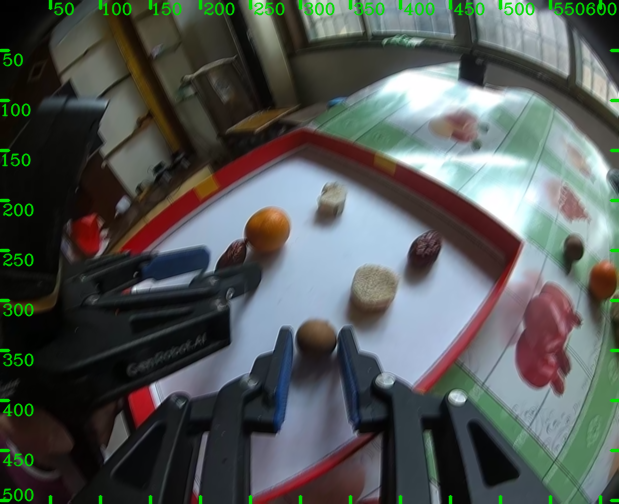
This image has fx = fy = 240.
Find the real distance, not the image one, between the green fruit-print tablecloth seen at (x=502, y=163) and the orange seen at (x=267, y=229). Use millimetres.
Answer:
About 294 mm
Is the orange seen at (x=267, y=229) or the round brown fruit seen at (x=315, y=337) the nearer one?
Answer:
The round brown fruit
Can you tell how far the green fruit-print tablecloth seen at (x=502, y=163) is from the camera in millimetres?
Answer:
About 202 mm
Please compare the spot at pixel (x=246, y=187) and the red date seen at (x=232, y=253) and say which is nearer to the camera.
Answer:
The red date seen at (x=232, y=253)
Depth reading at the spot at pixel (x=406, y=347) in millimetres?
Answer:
About 124 mm
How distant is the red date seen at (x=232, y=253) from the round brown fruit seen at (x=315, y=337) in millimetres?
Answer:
About 87 mm
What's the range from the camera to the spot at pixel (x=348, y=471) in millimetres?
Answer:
About 96 mm
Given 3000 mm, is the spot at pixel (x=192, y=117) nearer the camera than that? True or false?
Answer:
True
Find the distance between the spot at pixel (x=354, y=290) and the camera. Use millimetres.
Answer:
About 135 mm
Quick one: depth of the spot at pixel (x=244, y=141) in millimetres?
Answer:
About 1292 mm
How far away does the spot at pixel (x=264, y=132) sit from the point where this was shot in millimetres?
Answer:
About 1174 mm
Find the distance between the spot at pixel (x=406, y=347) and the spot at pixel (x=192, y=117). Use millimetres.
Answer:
About 1995 mm
